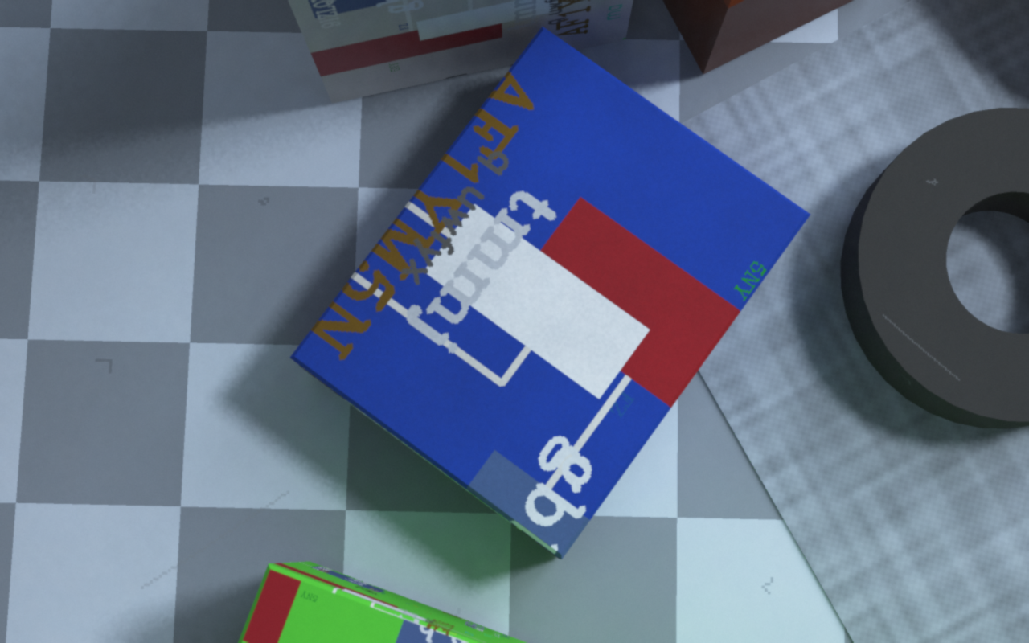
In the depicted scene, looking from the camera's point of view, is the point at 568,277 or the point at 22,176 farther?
the point at 22,176

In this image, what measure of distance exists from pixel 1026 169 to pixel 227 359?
18.7cm

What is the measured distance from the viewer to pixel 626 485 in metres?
0.34

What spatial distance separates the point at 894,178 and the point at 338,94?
129mm

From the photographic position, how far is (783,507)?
1.116 ft

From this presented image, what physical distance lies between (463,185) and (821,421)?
99mm

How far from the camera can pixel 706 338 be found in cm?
31.6

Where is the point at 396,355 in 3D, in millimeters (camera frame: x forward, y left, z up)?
(316, 25, -7)

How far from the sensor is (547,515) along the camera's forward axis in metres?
0.31

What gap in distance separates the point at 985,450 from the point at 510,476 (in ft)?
0.37

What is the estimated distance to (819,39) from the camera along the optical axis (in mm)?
358

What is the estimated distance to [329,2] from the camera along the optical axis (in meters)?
0.29

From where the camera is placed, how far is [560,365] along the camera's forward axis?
1.036ft

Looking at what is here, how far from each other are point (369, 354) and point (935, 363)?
12.3 centimetres

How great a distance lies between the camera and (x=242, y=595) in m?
0.34

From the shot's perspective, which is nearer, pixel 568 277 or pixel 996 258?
pixel 568 277

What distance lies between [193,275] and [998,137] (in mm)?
187

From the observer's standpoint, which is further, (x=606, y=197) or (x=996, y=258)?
(x=996, y=258)

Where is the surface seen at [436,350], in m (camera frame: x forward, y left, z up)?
(0.316, 0.017, -0.006)

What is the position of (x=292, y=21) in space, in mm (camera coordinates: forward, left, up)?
(359, 54, 72)

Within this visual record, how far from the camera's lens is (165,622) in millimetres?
338
